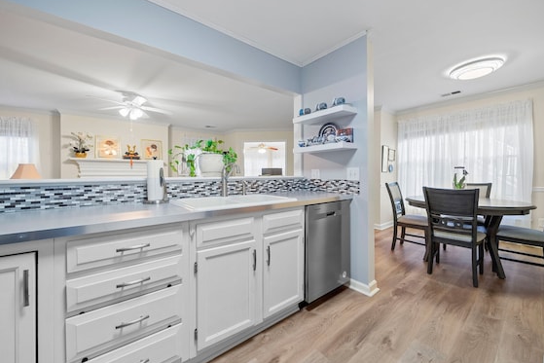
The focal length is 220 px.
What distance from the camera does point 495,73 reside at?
10.3ft

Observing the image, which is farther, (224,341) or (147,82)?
(147,82)

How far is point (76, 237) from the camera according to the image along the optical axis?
2.83ft

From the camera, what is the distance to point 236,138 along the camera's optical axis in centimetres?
706

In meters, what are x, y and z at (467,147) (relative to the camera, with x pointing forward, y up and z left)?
(4.01, 0.58, -3.37)

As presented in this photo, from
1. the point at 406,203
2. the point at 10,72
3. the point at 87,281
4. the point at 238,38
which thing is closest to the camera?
the point at 87,281

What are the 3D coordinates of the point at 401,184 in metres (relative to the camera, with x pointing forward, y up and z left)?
(4.79, -0.07, -2.69)

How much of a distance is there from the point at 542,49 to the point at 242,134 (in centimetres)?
593

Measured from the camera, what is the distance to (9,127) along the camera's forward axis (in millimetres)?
4044

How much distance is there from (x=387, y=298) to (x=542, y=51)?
10.4 ft

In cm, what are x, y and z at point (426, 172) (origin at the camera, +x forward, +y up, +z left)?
(443, 16, -296)

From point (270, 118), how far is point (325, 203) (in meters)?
4.34

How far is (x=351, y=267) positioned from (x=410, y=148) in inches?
140

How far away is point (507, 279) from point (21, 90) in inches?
270

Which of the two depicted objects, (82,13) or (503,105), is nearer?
(82,13)

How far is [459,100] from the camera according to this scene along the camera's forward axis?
410cm

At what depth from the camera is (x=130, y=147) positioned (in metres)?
5.00

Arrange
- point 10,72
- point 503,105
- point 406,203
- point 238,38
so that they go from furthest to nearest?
1. point 406,203
2. point 503,105
3. point 10,72
4. point 238,38

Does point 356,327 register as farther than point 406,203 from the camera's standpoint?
No

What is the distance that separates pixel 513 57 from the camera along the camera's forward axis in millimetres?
2729

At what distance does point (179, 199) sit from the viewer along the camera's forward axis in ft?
5.43

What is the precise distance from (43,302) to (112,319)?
0.26m

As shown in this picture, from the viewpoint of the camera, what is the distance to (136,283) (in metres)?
0.99
